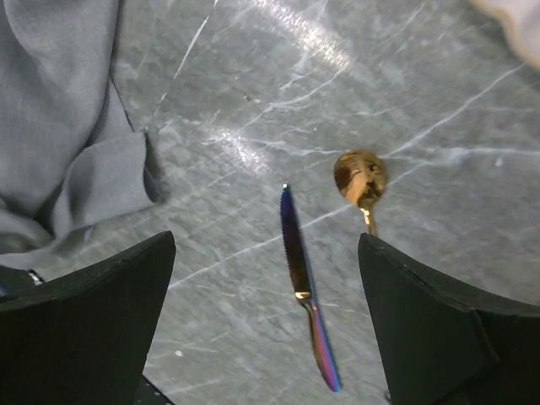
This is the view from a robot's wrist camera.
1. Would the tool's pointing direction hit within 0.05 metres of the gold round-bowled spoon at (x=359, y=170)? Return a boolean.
False
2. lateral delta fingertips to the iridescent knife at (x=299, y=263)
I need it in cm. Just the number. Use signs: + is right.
2.6
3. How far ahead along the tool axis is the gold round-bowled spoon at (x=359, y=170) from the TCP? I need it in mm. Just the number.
100
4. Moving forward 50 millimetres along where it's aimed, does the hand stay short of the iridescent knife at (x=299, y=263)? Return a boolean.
True
